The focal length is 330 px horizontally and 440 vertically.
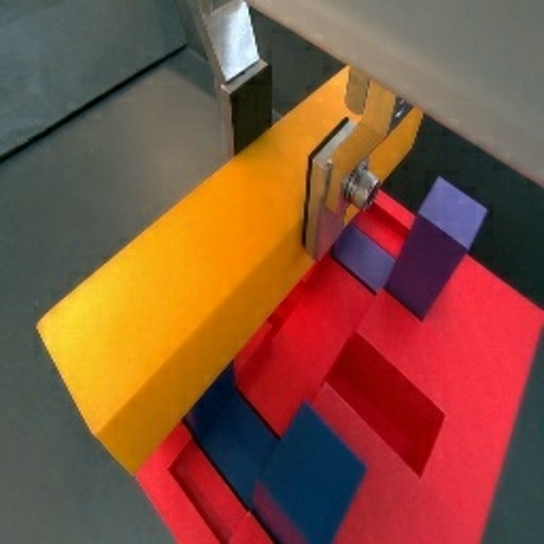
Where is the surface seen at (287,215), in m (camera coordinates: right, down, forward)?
(0.008, -0.016, 0.125)

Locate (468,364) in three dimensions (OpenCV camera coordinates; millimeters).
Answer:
(126, 43, 204)

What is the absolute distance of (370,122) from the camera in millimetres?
103

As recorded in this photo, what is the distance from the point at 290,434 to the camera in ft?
0.416

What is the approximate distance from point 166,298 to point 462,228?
6.25 inches

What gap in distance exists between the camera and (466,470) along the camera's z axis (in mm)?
176

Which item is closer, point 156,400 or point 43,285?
point 156,400

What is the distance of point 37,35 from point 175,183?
19.1cm

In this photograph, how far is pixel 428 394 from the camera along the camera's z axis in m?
0.194

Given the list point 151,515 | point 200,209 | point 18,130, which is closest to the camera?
point 200,209

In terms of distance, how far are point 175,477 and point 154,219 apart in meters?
0.193

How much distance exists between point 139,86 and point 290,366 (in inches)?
13.24

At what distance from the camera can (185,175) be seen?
0.340 m

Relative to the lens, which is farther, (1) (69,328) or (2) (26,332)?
(2) (26,332)

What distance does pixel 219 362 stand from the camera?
4.88 inches

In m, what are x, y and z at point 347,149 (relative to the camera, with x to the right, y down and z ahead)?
(0.026, -0.029, 0.104)

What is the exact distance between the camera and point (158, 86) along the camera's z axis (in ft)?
1.327

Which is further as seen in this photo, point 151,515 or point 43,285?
point 43,285

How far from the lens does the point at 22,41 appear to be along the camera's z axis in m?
0.338

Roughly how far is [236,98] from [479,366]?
188mm

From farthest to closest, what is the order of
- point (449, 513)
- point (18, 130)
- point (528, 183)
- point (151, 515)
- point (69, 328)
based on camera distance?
point (18, 130) → point (528, 183) → point (151, 515) → point (449, 513) → point (69, 328)

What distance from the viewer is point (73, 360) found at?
9.6cm

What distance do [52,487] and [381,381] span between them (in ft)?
0.716
